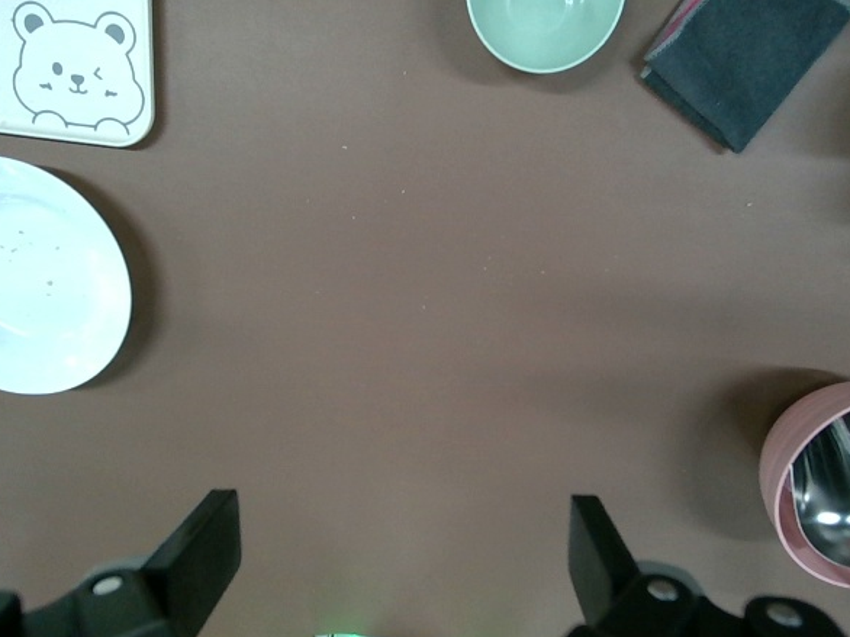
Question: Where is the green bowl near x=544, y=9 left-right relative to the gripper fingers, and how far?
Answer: Right by 3.8 in.

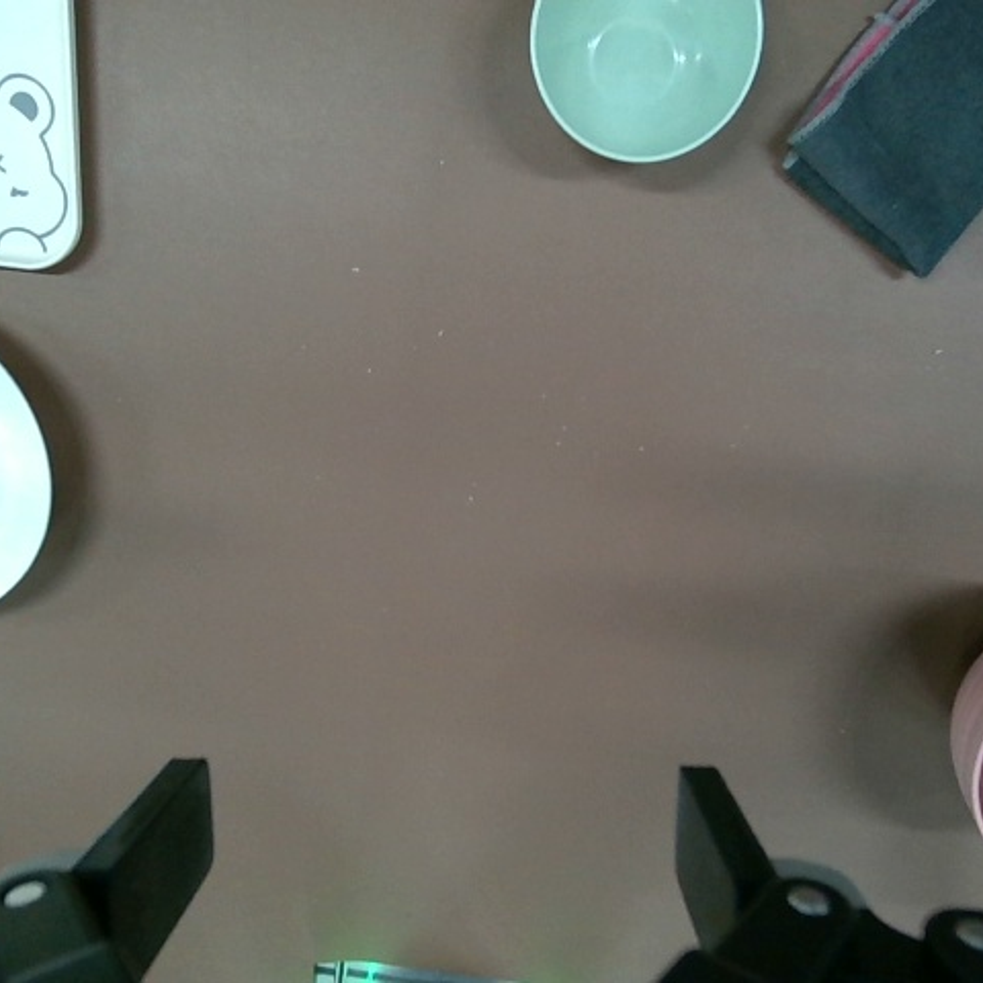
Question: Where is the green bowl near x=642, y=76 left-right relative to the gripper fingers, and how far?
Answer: Right by 3.7 in.

